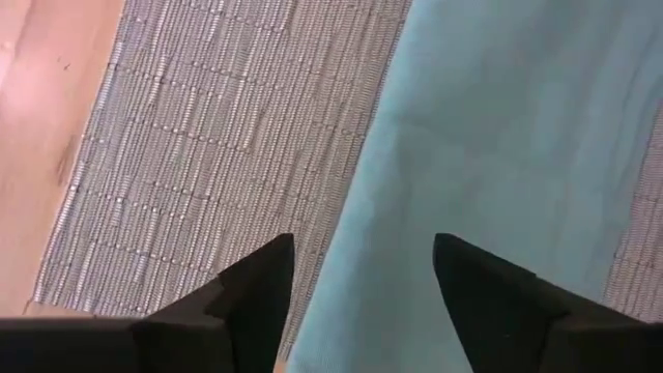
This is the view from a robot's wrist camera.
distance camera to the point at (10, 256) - 142 mm.
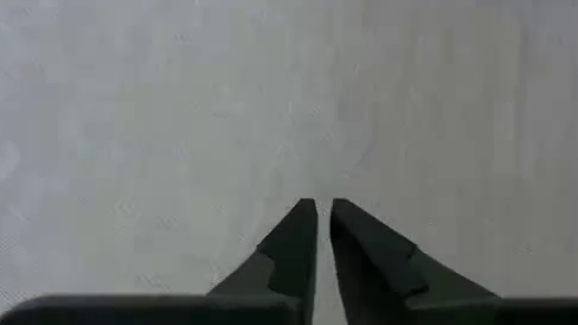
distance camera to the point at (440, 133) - 174 mm.
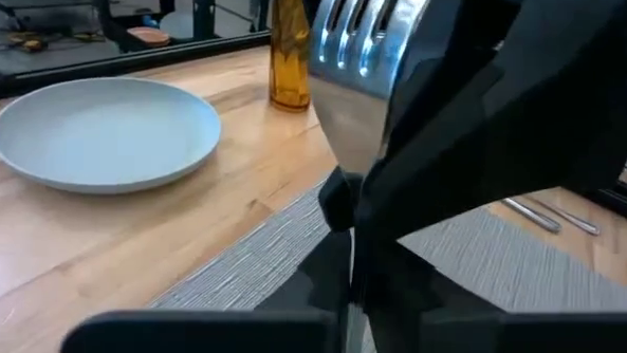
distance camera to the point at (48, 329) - 213 mm.
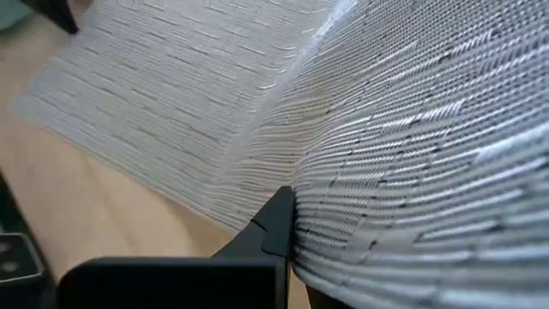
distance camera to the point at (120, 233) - 246 mm.
